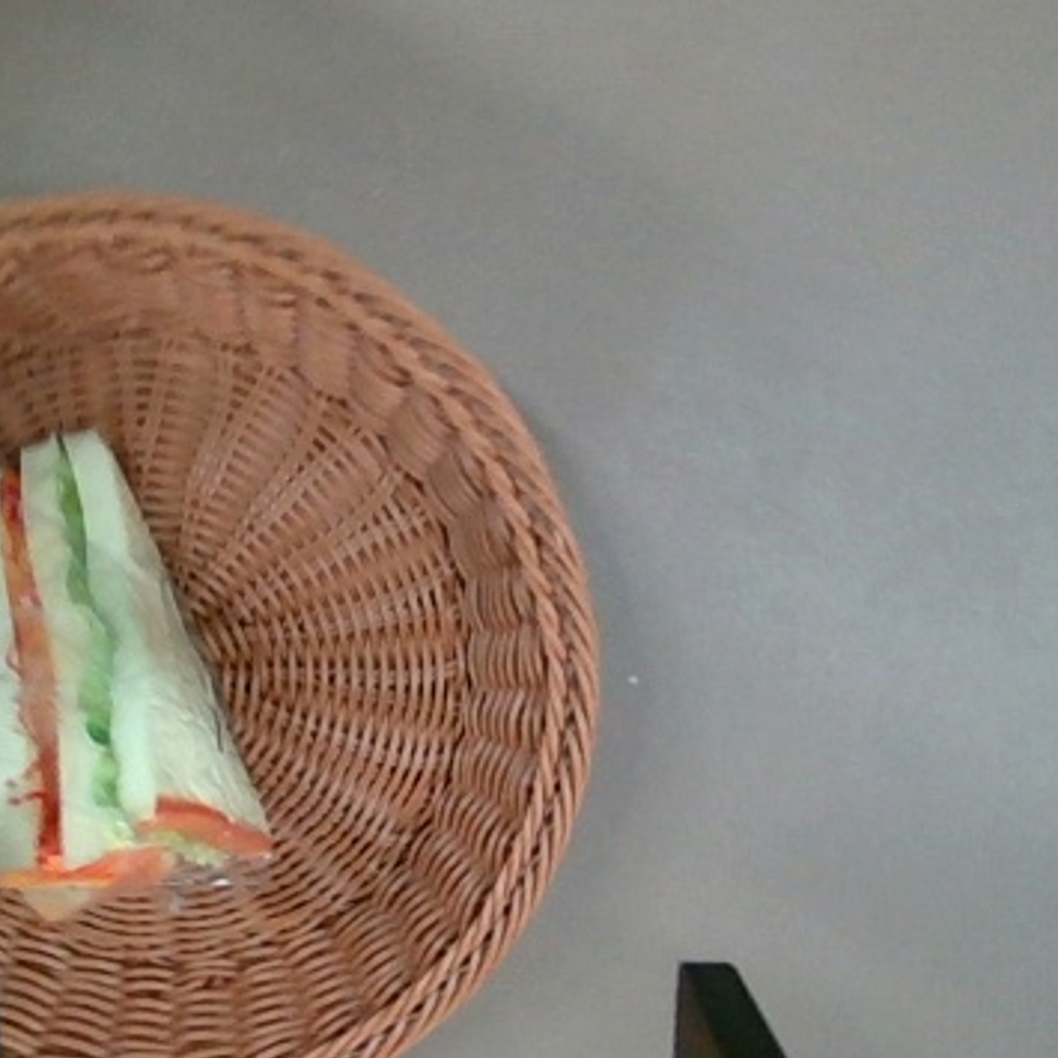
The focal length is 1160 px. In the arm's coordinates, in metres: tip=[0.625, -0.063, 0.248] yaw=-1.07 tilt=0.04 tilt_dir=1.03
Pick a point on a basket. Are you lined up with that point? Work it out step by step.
Basket: at (424, 627)
Going straight down, the gripper lands at: (404, 676)
Gap right in the picture ≈ 0.006 m
Gap up in the picture ≈ 0.016 m
Picture right, in the arm's axes = (cos(yaw), sin(yaw)) = (cos(-1.07), sin(-1.07)) = (0.480, -0.877)
Picture up, in the arm's axes = (-sin(yaw), cos(yaw)) = (0.877, 0.480)
Move = gap right · picture right + gap up · picture up = 0.006 · (0.480, -0.877) + 0.016 · (0.877, 0.480) = (0.017, 0.002) m
Target = tip + move = (0.625, -0.063) + (0.017, 0.002) = (0.642, -0.061) m
Distance to move = √(0.017² + 0.002²) = 0.017 m
Lined up (within 0.02 m)? 0.017 < 0.02, so yes
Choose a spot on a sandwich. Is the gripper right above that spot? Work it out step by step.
Sandwich: at (90, 680)
Going straight down, the gripper lands at: (404, 676)
Gap right in the picture ≈ -0.081 m
Gap up in the picture ≈ 0.015 m
Picture right, in the arm's axes = (cos(yaw), sin(yaw)) = (cos(-1.07), sin(-1.07)) = (0.480, -0.877)
Picture up, in the arm's axes = (-sin(yaw), cos(yaw)) = (0.877, 0.480)
Move = gap right · picture right + gap up · picture up = -0.081 · (0.480, -0.877) + 0.015 · (0.877, 0.480) = (-0.026, 0.078) m
Target = tip + move = (0.625, -0.063) + (-0.026, 0.078) = (0.599, 0.015) m
Distance to move = √((-0.026)² + 0.078²) = 0.082 m
Lined up (within 0.02 m)? 0.082 ≥ 0.02, so no
